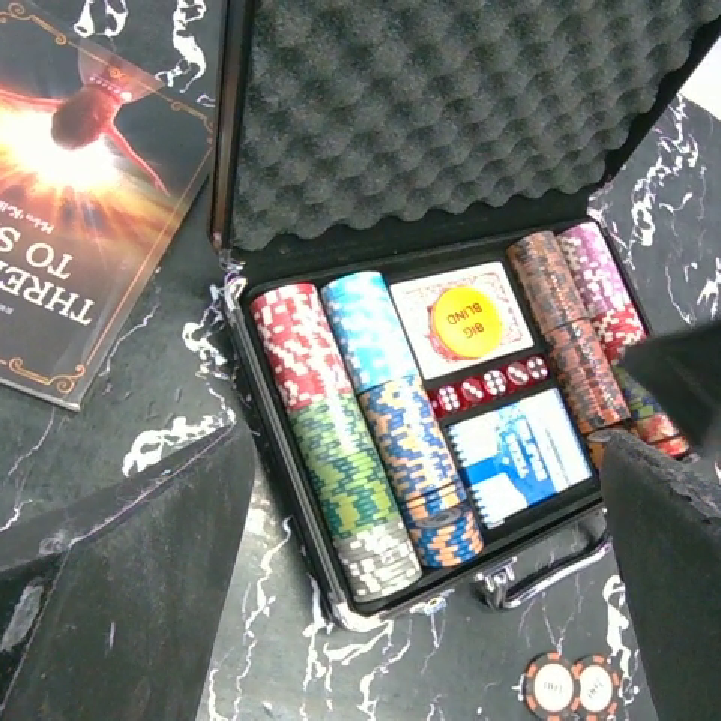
The distance from the camera to the dark booklet is 14 in.
Right now, the blue deck is 11 in from the gripper tips.
Distance from the fingertips to the yellow round button: 11 in.
The side of the gripper that the dark booklet is on is the left.
